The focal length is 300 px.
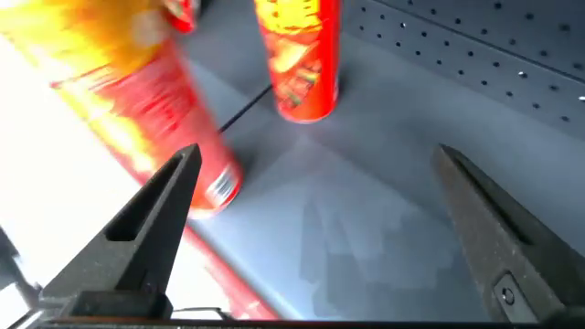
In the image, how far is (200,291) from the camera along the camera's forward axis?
0.25 m

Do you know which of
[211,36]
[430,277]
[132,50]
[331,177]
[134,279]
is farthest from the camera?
[211,36]

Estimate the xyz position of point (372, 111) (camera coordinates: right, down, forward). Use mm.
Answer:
(86, -59, 314)

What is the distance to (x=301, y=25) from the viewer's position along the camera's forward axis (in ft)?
0.68

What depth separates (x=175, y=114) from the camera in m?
0.16

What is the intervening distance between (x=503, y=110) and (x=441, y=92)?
6.0cm

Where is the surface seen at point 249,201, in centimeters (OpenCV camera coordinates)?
(-3.8, 3.1, 27.6)

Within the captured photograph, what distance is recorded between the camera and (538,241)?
0.08 metres

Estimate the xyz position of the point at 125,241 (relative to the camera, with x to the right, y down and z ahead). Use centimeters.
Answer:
(-4.2, 1.9, 7.7)

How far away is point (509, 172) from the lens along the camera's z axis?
0.27m

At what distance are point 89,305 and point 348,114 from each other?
0.933 feet

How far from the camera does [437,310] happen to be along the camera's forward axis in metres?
0.22

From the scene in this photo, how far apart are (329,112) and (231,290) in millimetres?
191

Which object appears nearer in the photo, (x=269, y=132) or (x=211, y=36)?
(x=269, y=132)

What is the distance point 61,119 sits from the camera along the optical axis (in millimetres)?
384

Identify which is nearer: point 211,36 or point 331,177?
point 331,177

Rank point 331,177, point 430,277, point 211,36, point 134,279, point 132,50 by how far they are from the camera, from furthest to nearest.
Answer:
point 211,36 → point 331,177 → point 430,277 → point 132,50 → point 134,279

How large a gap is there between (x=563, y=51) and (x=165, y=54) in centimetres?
30.4

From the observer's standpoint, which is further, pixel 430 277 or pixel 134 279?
pixel 430 277

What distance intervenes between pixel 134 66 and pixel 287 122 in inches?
7.80

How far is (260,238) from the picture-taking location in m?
0.26

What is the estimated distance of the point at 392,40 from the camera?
0.34 meters

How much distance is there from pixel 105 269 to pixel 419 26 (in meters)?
0.35
